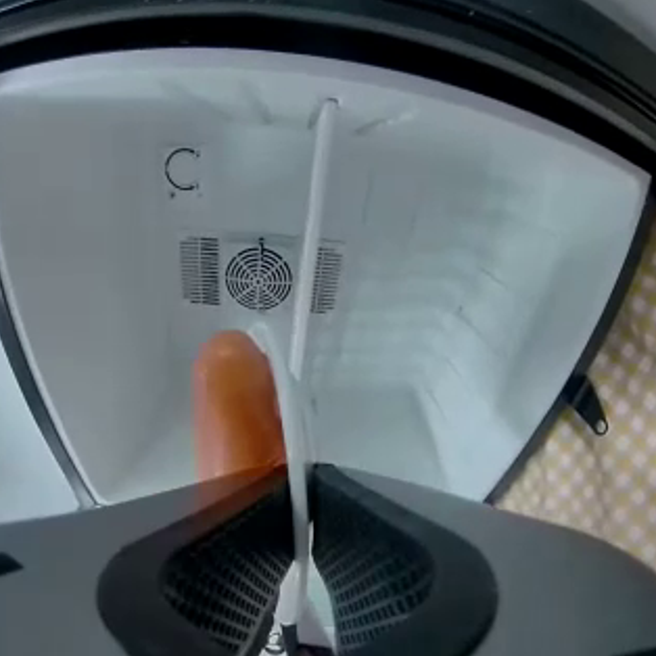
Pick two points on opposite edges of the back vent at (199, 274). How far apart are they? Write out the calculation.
Physical size ≈ 7.7 cm
Endpoints: (198, 236), (201, 303)
Size in pixels = √((201 − 198)² + (303 − 236)²) = 67 px
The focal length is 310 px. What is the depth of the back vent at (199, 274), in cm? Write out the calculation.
Distance from the camera = focal length × physical size / size in pixels = 310 × 7.7 / 67 = 35.6 cm
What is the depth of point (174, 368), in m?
0.396
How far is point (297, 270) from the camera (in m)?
0.339
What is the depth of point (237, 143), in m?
0.280
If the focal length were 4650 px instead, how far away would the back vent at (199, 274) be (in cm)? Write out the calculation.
Distance from the camera = focal length × physical size / size in pixels = 4650 × 7.7 / 67 = 534.4 cm
